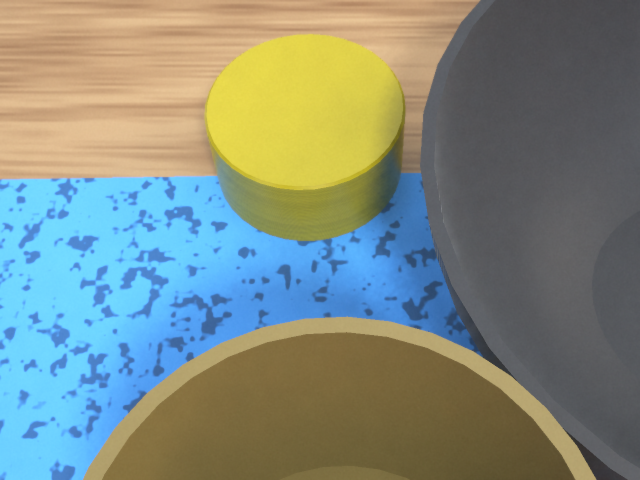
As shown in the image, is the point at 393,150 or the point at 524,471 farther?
the point at 393,150

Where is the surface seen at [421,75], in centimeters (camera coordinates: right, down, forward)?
(3.4, -5.5, 28.9)

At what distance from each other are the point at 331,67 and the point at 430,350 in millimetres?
128

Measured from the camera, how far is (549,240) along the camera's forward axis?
24.3 cm

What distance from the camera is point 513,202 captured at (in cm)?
23.6

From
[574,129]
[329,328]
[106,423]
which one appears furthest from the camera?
[574,129]

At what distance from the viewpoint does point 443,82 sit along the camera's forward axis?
7.77 inches

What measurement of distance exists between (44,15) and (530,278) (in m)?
0.198

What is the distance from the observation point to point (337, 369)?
6.43 inches

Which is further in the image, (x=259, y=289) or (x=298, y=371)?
(x=259, y=289)

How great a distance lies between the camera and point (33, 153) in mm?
279

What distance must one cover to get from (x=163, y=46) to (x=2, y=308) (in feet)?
0.357

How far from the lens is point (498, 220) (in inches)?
9.05

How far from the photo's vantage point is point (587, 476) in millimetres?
135

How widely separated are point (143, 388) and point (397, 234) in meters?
0.085

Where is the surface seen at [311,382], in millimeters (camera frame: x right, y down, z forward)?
(-2, 28, 168)

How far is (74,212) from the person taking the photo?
264 mm
